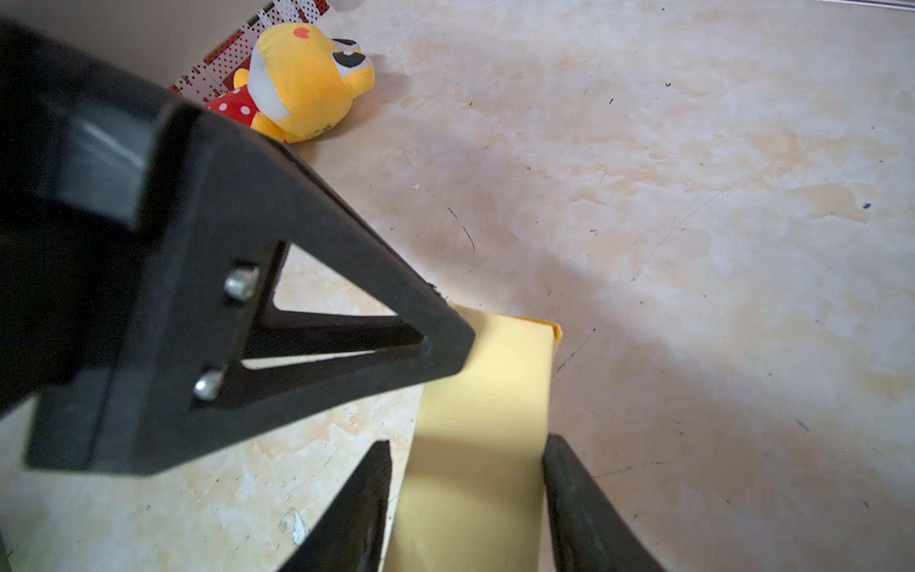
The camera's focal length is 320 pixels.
> Would panning the wrist camera slightly left bring the yellow plush toy nearer the image centre? Return JSON.
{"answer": "yes"}
> From the camera's view, which way, left or right, would the gripper need to slide to meet the yellow plush toy? Return JSON.
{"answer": "left"}
